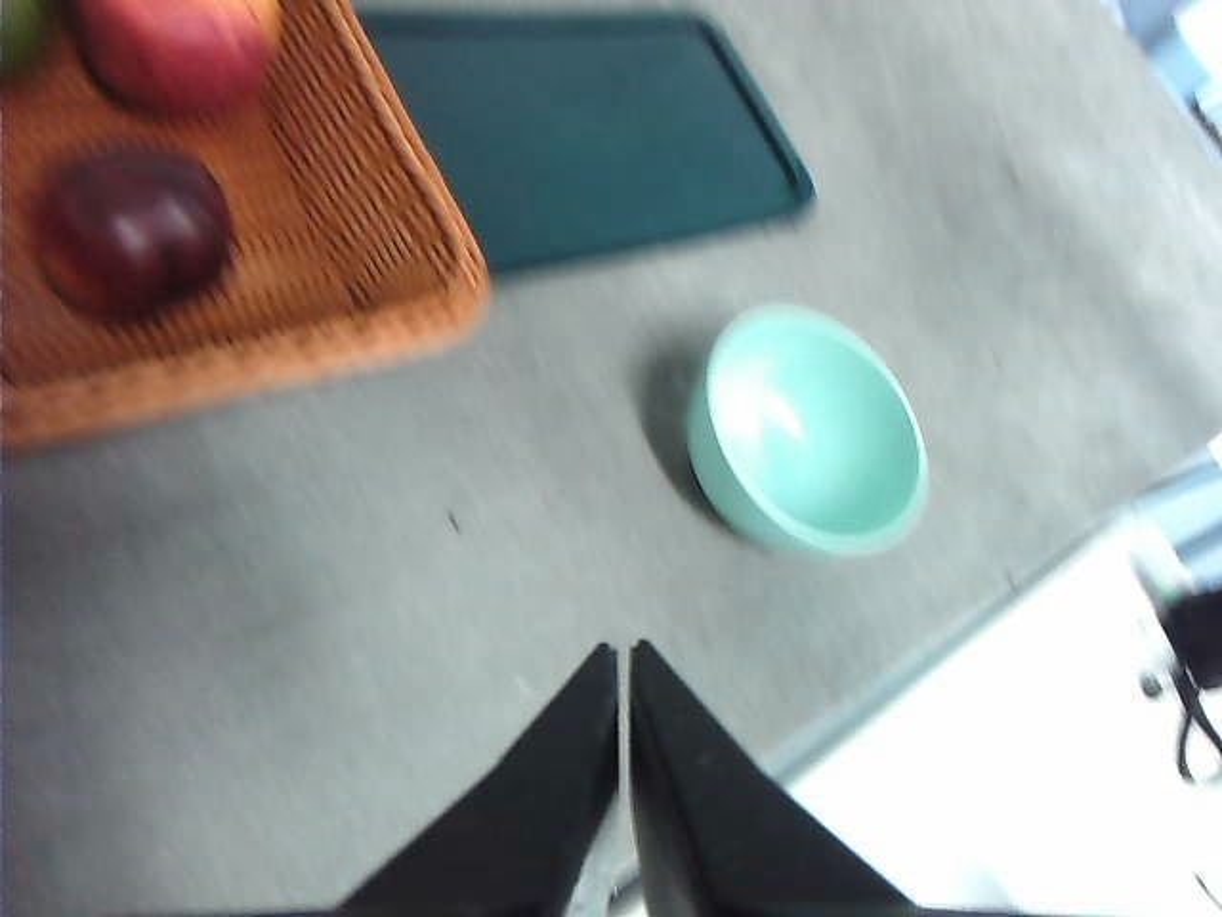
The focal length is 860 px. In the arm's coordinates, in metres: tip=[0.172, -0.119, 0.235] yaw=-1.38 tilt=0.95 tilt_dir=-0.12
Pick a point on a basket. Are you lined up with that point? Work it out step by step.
Basket: at (358, 268)
Spot straight below the gripper: (376, 842)
Gap right in the image ~ -0.043 m
Gap up in the image ~ 0.217 m
Image right, in the arm's axes = (cos(yaw), sin(yaw)) = (cos(-1.38), sin(-1.38)) = (0.190, -0.982)
Image up, in the arm's axes = (-sin(yaw), cos(yaw)) = (0.982, 0.190)
Move = gap right * image right + gap up * image up = -0.043 * (0.190, -0.982) + 0.217 * (0.982, 0.190) = (0.205, 0.083) m
New position = tip + move = (0.172, -0.119) + (0.205, 0.083) = (0.377, -0.036) m
Distance to move = sqrt(0.205**2 + 0.083**2) = 0.221 m
Lined up (within 0.02 m)? 0.221 >= 0.02, so no
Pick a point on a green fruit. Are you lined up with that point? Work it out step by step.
Green fruit: at (14, 48)
Spot straight below the gripper: (376, 842)
Gap right in the image ~ -0.173 m
Gap up in the image ~ 0.246 m
Image right, in the arm's axes = (cos(yaw), sin(yaw)) = (cos(-1.38), sin(-1.38)) = (0.190, -0.982)
Image up, in the arm's axes = (-sin(yaw), cos(yaw)) = (0.982, 0.190)
Move = gap right * image right + gap up * image up = -0.173 * (0.190, -0.982) + 0.246 * (0.982, 0.190) = (0.209, 0.217) m
New position = tip + move = (0.172, -0.119) + (0.209, 0.217) = (0.381, 0.098) m
Distance to move = sqrt(0.209**2 + 0.217**2) = 0.301 m
Lined up (within 0.02 m)? 0.301 >= 0.02, so no
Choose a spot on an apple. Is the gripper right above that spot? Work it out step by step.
Apple: at (167, 56)
Spot straight below the gripper: (376, 842)
Gap right in the image ~ -0.122 m
Gap up in the image ~ 0.248 m
Image right, in the arm's axes = (cos(yaw), sin(yaw)) = (cos(-1.38), sin(-1.38)) = (0.190, -0.982)
Image up, in the arm's axes = (-sin(yaw), cos(yaw)) = (0.982, 0.190)
Move = gap right * image right + gap up * image up = -0.122 * (0.190, -0.982) + 0.248 * (0.982, 0.190) = (0.220, 0.167) m
New position = tip + move = (0.172, -0.119) + (0.220, 0.167) = (0.392, 0.048) m
Distance to move = sqrt(0.220**2 + 0.167**2) = 0.276 m
Lined up (within 0.02 m)? 0.276 >= 0.02, so no
